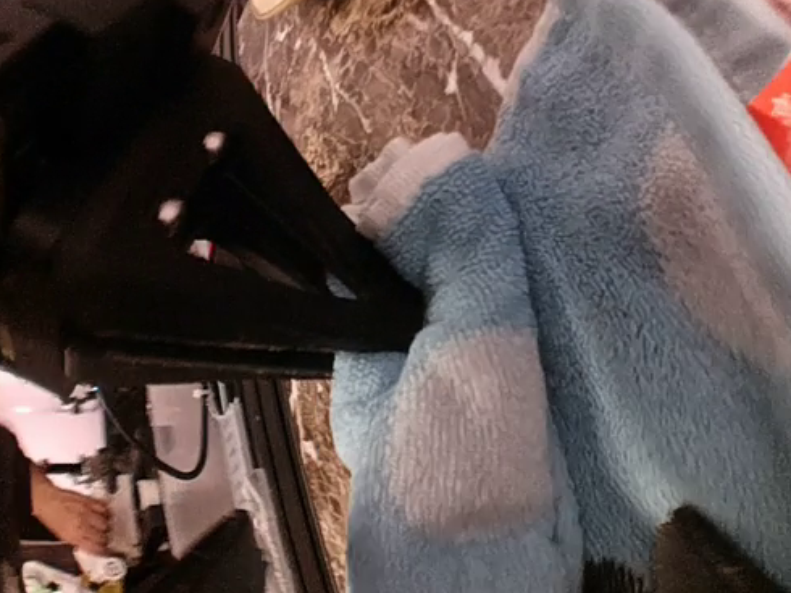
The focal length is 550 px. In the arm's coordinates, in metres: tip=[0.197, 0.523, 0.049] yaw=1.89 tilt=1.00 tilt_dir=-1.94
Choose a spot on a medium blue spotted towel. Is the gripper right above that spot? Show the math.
Medium blue spotted towel: at (652, 336)
Going straight down, the gripper lands at: (461, 545)
Error right in the picture ≈ 0.024 m
Error up in the picture ≈ 0.038 m
Picture right, in the arm's axes = (cos(yaw), sin(yaw)) = (cos(1.89), sin(1.89)) = (-0.314, 0.949)
Picture up, in the arm's axes = (-sin(yaw), cos(yaw)) = (-0.949, -0.314)
Move = error right · picture right + error up · picture up = 0.024 · (-0.314, 0.949) + 0.038 · (-0.949, -0.314) = (-0.044, 0.011) m
New position = tip + move = (0.197, 0.523) + (-0.044, 0.011) = (0.153, 0.534) m
Distance to move = √((-0.044)² + 0.011²) = 0.045 m
Lined up (within 0.02 m)? 0.045 ≥ 0.02, so no
